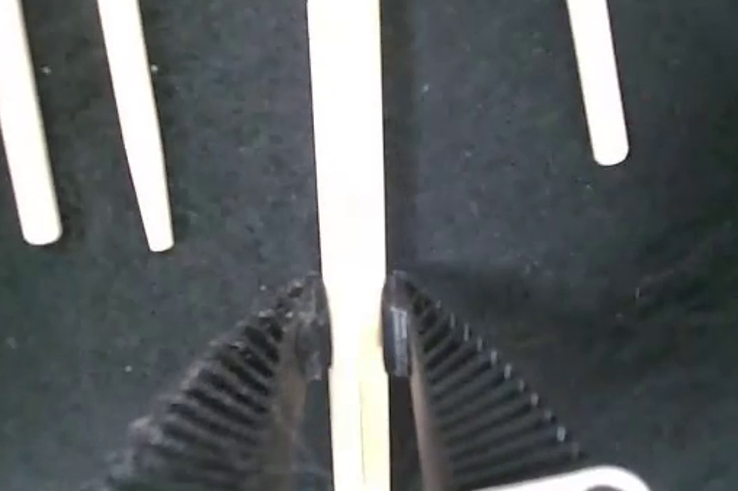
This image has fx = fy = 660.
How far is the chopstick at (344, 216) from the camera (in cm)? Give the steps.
True size ≈ 1.3 cm
Edge pixels: (318, 218), (383, 214)
Apparent size = √((383 − 318)² + (218 − 214)²) = 65 px
Depth = focal length × true size ÷ apparent size = 660 × 1.3 ÷ 65 = 13.2 cm
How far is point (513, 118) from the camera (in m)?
0.125
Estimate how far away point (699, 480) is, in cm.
15.3
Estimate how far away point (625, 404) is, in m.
0.146
